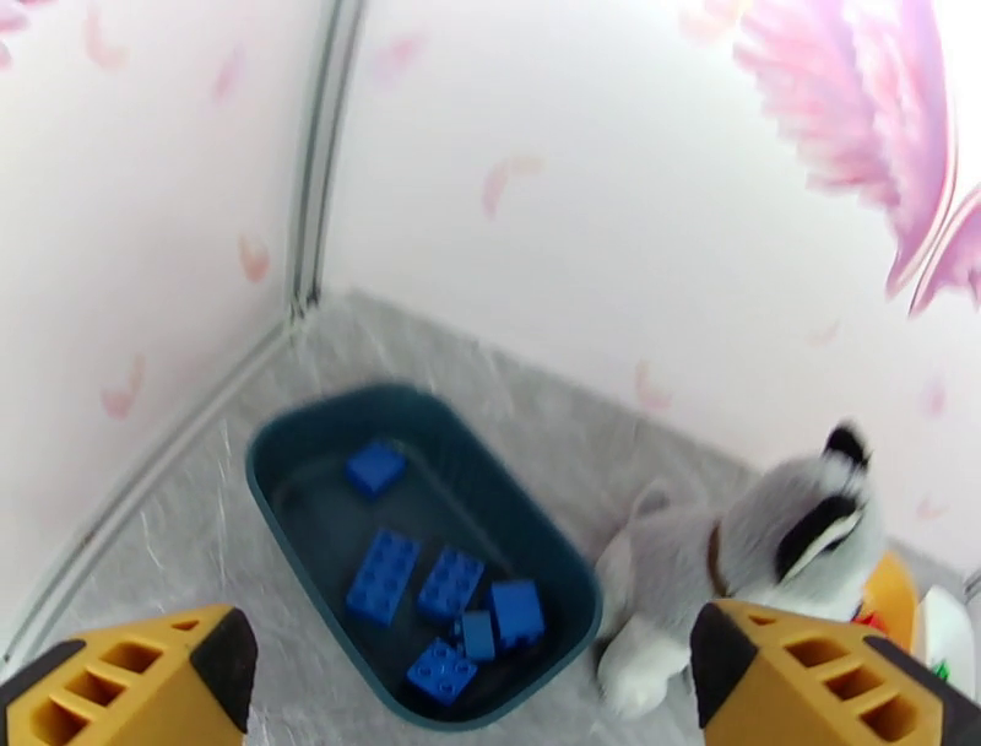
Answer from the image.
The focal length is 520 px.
Measure how far the dark teal tray seen at (264,460) is from the gripper's fingertips. Give it in mm. Answer in a sentence.
=> The gap is 285 millimeters.
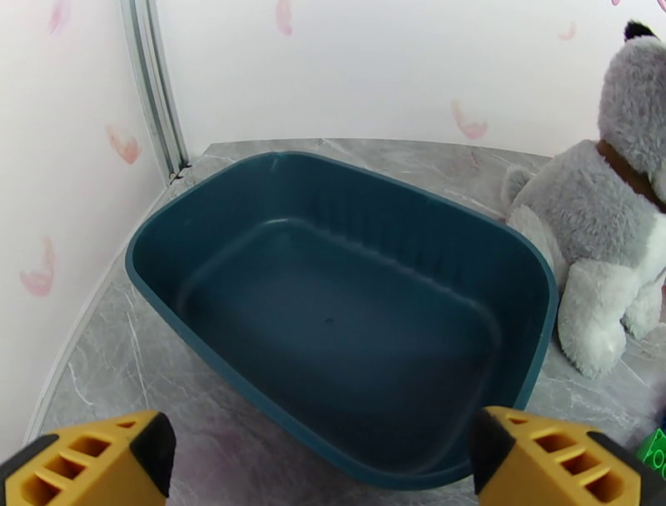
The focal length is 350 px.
Measure how far the dark teal tray seen at (333,324) is from the gripper's fingertips. Give it in mm. Answer in a sentence.
=> The gap is 135 millimeters.
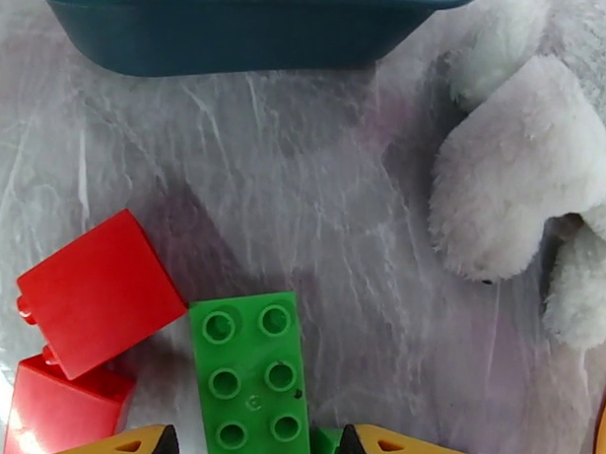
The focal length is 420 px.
Measure how far the green lego is from the gripper's fingertips. Give it in mm. Answer in a sentence.
=> The gap is 24 millimeters.
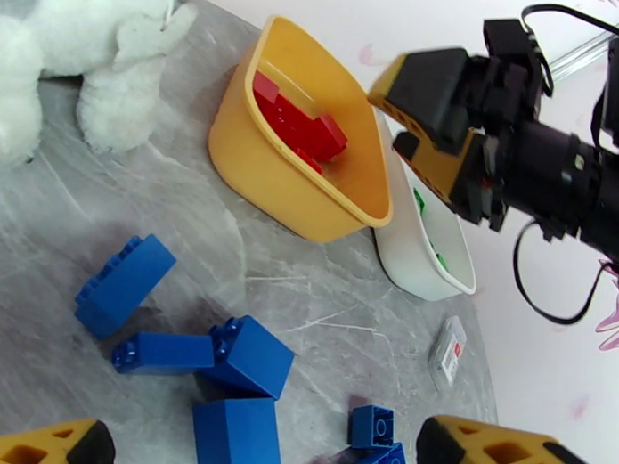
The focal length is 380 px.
Measure how far the grey-and-white plush dog is from the gripper's fingertips. Give it in mm. Answer in a sentence.
=> The gap is 181 millimeters.
